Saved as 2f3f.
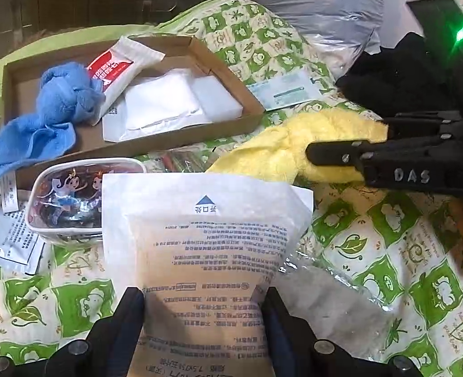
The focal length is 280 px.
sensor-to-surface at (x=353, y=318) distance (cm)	16.8
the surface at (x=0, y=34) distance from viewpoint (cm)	69.3
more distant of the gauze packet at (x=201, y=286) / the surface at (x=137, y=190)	surface at (x=137, y=190)
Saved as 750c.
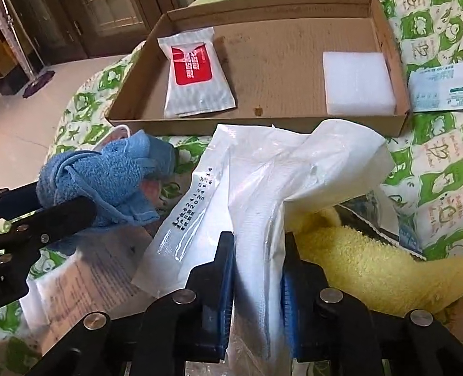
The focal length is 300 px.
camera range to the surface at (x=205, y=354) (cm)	6.6
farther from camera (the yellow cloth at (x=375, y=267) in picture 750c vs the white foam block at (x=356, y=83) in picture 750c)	white foam block
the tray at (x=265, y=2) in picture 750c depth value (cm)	33.4
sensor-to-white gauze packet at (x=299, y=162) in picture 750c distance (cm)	11.7
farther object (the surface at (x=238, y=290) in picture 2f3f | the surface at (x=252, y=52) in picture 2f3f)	surface at (x=252, y=52) in picture 2f3f
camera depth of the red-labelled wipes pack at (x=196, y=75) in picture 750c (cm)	29.7
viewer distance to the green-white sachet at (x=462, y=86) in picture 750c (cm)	20.0
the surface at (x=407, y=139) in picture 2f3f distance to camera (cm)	14.3
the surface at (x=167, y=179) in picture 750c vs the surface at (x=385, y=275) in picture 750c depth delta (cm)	16.0
